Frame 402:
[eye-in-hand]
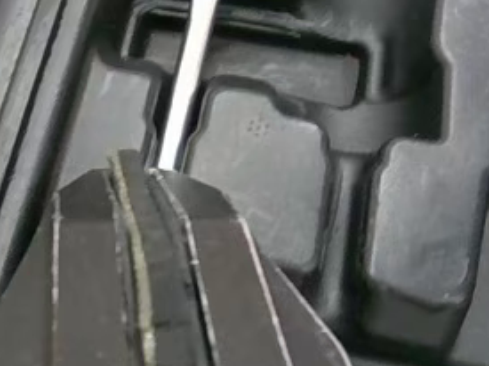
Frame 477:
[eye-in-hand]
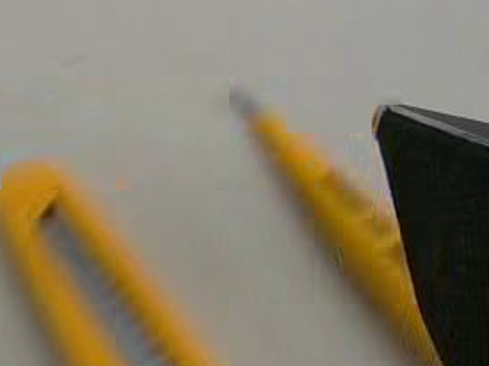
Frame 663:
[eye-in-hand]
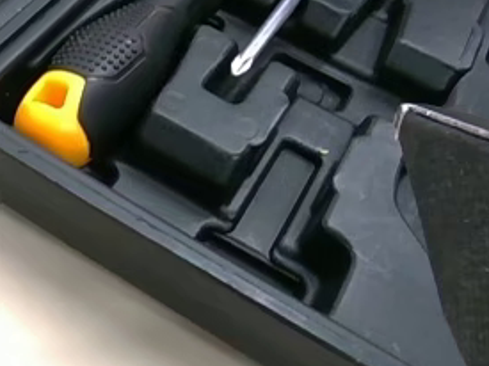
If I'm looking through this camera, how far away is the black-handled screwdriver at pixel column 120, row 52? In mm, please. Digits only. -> 174
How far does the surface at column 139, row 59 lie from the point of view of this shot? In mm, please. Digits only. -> 177
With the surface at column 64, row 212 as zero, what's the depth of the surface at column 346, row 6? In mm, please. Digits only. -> 64
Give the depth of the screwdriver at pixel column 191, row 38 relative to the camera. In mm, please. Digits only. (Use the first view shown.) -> 119
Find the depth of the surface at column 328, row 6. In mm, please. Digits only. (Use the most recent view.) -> 220
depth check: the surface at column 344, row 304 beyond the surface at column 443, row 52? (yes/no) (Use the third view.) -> No
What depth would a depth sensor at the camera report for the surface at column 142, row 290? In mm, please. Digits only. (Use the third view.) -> 166
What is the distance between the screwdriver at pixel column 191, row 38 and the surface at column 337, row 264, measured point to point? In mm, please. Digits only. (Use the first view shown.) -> 44
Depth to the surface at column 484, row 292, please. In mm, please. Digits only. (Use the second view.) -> 79
